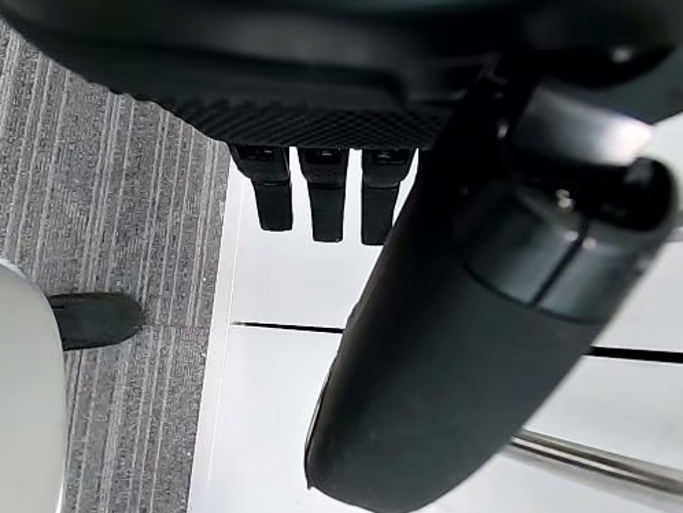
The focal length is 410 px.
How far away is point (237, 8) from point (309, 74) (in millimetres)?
11

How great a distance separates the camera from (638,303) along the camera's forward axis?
127mm

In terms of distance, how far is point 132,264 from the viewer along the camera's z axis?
0.592 metres

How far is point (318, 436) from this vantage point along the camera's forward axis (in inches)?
3.19

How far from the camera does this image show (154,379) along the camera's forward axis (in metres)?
0.575

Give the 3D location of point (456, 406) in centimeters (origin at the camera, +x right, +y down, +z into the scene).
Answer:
(1.8, 2.3, 6.2)

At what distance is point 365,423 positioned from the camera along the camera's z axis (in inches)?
2.74

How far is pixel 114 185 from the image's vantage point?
0.587 metres

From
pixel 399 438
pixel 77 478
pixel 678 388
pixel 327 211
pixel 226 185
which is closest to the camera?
pixel 399 438

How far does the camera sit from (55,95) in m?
0.565

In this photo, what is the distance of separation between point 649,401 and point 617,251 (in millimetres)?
107

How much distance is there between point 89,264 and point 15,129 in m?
0.192

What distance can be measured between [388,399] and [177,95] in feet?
0.185

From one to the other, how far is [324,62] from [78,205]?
0.626 metres

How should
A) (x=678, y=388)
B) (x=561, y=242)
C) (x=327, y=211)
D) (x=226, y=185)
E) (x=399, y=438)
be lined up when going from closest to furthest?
(x=561, y=242) → (x=399, y=438) → (x=678, y=388) → (x=327, y=211) → (x=226, y=185)

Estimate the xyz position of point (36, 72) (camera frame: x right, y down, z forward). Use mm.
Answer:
(-402, -243, 558)

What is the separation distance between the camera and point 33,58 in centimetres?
55.7

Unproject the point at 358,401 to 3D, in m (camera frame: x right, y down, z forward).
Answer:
(0.003, 0.025, 0.069)

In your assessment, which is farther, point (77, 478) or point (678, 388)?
point (77, 478)

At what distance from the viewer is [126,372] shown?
1.836 ft

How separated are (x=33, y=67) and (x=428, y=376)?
2.300 ft

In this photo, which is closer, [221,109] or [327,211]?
[221,109]

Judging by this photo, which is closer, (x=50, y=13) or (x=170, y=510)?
(x=50, y=13)
